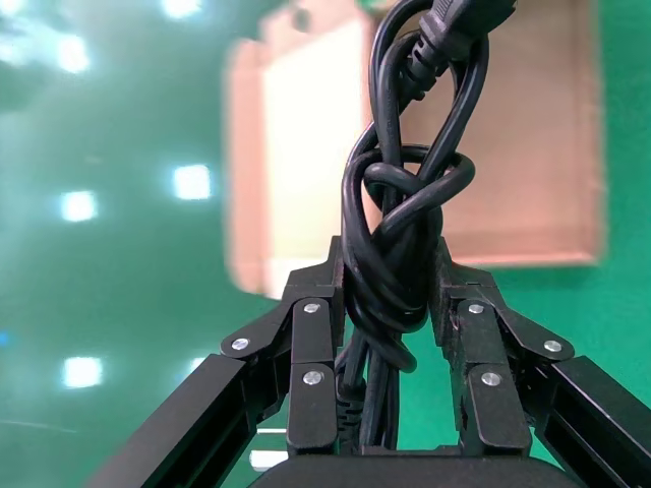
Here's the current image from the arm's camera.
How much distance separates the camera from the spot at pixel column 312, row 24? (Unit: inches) 18.3
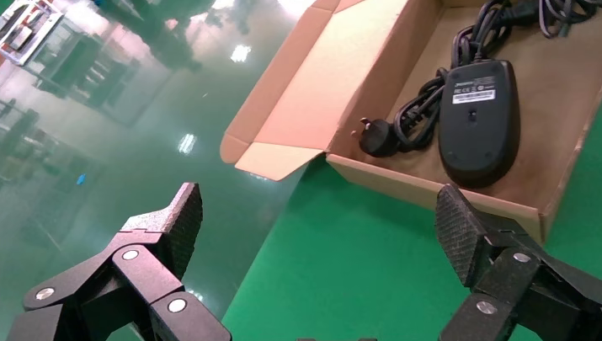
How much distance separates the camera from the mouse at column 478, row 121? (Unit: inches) 10.8
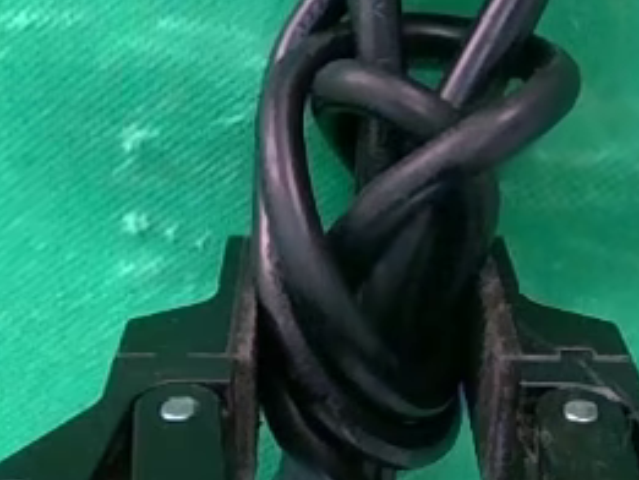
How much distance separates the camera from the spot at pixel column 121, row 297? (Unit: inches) 7.5
